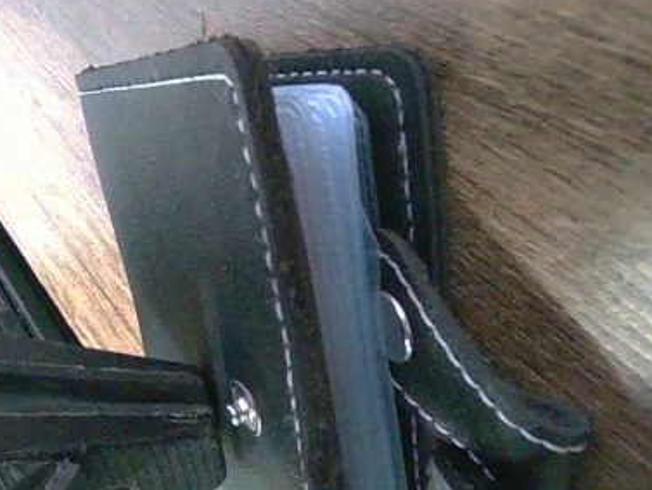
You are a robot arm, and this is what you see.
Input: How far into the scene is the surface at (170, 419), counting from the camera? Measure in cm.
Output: 10.1 cm
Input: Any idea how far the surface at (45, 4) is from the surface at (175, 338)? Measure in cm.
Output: 10.9 cm
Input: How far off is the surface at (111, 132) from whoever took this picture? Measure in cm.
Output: 11.2 cm
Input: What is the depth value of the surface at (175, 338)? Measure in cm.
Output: 11.7 cm
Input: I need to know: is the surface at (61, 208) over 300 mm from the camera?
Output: No
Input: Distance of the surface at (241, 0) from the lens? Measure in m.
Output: 0.106 m
